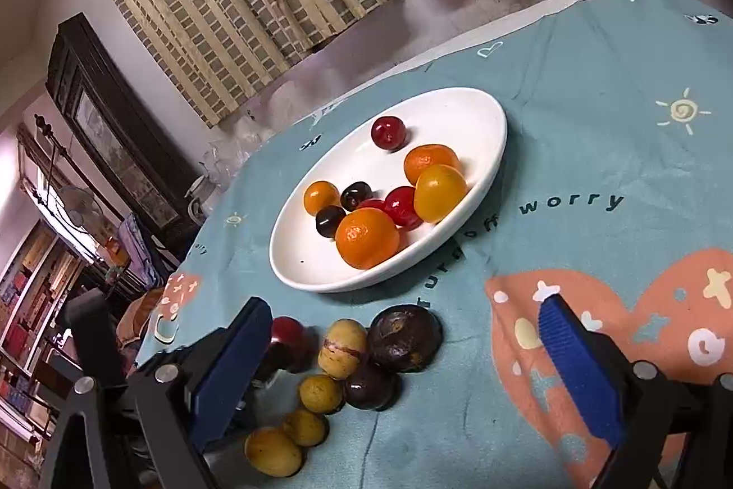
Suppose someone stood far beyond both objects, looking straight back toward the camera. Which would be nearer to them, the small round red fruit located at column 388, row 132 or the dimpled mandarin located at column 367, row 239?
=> the small round red fruit
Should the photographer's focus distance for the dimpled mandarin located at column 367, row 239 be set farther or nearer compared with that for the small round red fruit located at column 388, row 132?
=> nearer
